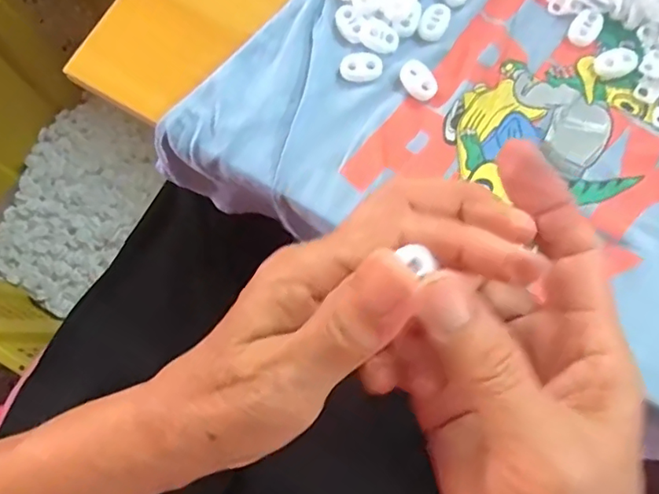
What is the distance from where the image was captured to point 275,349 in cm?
17.9

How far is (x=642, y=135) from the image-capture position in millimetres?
306

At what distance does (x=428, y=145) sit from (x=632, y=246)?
0.381ft

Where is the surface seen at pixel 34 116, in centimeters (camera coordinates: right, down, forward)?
(-41.6, -18.3, 79.4)

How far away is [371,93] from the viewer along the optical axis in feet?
1.018

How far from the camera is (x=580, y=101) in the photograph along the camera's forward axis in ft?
1.015

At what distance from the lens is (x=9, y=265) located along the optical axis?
2.614 ft

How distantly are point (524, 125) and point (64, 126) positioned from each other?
726mm

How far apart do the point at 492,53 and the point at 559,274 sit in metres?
0.165

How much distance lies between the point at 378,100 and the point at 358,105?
1.1 centimetres

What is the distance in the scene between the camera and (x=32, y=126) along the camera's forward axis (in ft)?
2.624

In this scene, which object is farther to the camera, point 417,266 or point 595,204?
point 595,204

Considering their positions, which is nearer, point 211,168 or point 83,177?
point 211,168

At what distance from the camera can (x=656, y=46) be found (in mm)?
310

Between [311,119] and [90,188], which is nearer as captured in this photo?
[311,119]

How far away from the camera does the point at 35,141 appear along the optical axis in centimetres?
81.2

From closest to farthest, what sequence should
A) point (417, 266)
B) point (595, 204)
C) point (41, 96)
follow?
1. point (417, 266)
2. point (595, 204)
3. point (41, 96)

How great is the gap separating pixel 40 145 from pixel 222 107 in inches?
24.83

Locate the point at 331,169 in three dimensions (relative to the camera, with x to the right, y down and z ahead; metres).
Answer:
(0.001, -0.041, 0.302)

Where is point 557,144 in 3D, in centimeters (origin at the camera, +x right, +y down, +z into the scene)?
(12.2, -5.5, 30.3)

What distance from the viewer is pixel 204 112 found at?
305 millimetres

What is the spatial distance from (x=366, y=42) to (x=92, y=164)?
2.038 feet

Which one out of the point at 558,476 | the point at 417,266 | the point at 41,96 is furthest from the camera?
the point at 41,96
